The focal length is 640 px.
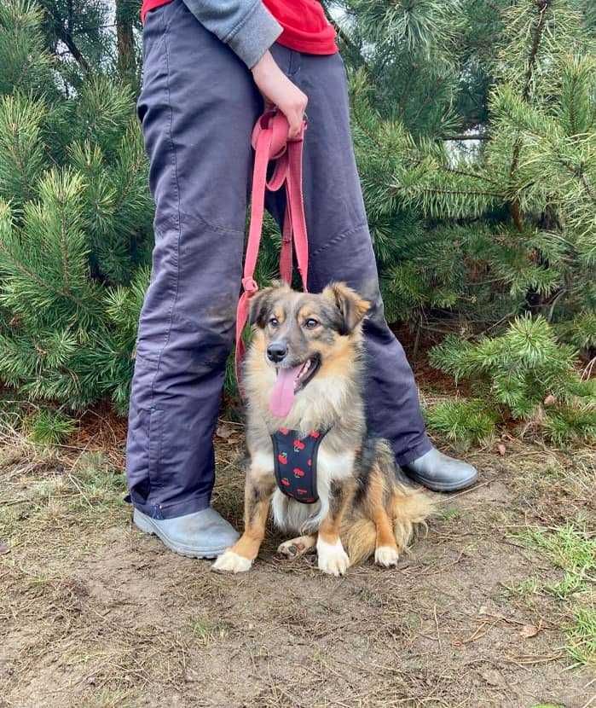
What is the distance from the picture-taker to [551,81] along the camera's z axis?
2.93m

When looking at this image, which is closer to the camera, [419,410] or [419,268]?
[419,410]

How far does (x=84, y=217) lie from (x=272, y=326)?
1.20 metres

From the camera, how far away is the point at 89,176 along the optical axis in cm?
298

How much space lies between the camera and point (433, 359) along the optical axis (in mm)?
3670

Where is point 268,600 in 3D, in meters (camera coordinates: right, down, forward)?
(-0.10, 0.81, 2.09)

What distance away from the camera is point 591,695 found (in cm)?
168

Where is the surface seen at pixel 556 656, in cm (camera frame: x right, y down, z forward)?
(74, 87, 183)

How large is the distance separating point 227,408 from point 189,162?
172cm

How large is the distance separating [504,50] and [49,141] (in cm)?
230

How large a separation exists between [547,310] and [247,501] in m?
2.33

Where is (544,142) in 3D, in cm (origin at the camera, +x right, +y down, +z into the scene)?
(96, -82, 248)

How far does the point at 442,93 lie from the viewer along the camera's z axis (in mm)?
3639

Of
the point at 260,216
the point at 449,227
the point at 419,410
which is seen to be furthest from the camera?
the point at 449,227

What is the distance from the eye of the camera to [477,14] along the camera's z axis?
3.50 metres

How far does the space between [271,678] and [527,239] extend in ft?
8.51

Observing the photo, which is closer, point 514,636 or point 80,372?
point 514,636

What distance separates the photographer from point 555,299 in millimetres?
3701

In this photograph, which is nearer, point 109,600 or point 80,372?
point 109,600

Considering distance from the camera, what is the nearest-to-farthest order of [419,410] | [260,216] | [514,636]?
[514,636], [260,216], [419,410]

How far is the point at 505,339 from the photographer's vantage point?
3156 mm

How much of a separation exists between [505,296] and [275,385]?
2026mm

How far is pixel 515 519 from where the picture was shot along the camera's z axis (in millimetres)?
2607
